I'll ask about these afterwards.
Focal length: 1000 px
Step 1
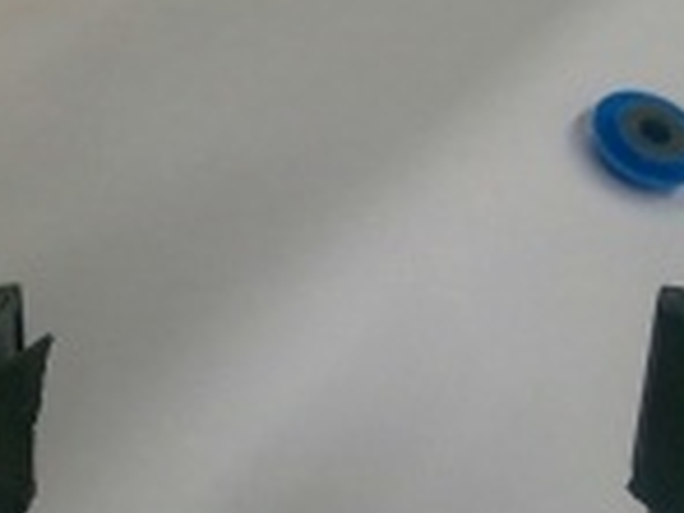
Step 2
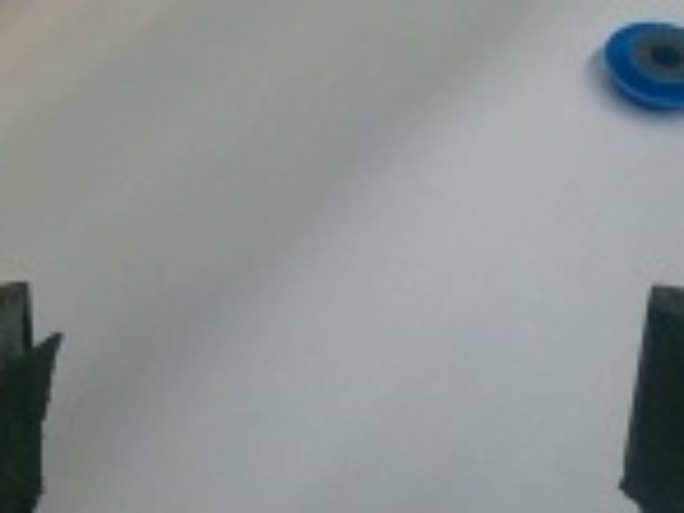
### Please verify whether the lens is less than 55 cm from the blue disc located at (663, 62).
yes

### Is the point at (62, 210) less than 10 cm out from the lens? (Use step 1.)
no

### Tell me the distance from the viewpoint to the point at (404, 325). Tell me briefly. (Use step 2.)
21.7 cm or so.

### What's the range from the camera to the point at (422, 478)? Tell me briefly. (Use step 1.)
18.9 cm from the camera.

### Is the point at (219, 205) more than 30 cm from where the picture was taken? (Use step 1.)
no

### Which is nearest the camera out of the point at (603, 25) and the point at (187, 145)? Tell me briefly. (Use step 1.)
The point at (187, 145), by the look of it.

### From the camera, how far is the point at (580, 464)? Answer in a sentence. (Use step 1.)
It's 19.9 cm away.

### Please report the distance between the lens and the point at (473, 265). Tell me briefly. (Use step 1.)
Somewhere near 22.1 cm.

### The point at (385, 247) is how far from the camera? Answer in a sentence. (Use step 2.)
That's 22.9 cm.

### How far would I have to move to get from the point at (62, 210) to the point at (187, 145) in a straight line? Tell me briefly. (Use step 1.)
Best guess: 3.3 cm.

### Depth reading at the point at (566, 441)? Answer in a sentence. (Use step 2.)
It's about 20.3 cm away.

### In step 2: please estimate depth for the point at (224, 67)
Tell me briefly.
Roughly 26.1 cm.

